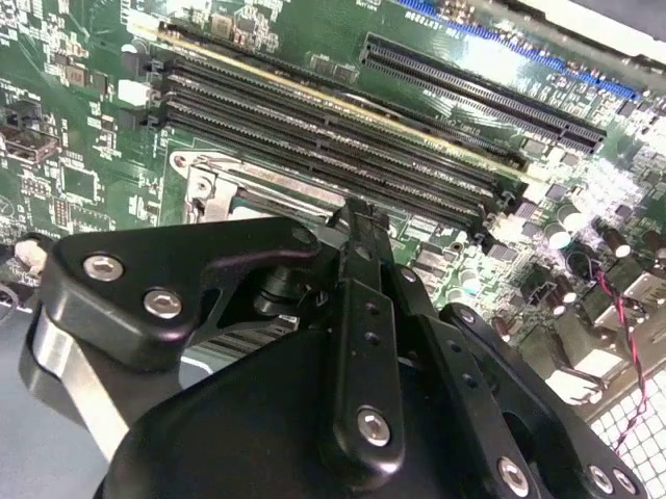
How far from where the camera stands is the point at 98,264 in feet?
0.230

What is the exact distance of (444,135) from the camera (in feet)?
0.510

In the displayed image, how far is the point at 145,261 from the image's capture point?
76 mm

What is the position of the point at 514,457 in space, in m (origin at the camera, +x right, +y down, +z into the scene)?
(0.031, 0.035, 0.068)

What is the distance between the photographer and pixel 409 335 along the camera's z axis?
4.01 inches

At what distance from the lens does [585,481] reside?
75 millimetres

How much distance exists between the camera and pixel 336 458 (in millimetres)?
59

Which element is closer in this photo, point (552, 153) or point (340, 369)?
point (340, 369)

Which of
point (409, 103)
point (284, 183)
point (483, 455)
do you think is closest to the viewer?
point (483, 455)

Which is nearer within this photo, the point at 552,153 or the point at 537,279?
the point at 552,153

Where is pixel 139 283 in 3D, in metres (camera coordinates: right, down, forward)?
(-0.033, 0.006, 0.071)

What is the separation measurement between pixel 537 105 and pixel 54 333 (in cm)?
15.0

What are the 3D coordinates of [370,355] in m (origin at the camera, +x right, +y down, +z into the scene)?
(0.007, 0.020, 0.077)

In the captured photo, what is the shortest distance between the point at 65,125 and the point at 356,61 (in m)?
0.125

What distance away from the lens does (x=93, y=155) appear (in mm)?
179

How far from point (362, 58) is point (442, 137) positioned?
4.3 centimetres

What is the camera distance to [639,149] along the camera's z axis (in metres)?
0.152

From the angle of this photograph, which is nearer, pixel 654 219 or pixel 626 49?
pixel 626 49

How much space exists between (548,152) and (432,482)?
0.435 ft

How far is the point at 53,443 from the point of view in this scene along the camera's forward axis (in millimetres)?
185

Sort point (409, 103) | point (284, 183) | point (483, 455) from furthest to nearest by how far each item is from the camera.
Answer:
point (284, 183) > point (409, 103) > point (483, 455)

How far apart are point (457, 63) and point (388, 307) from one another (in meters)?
0.095
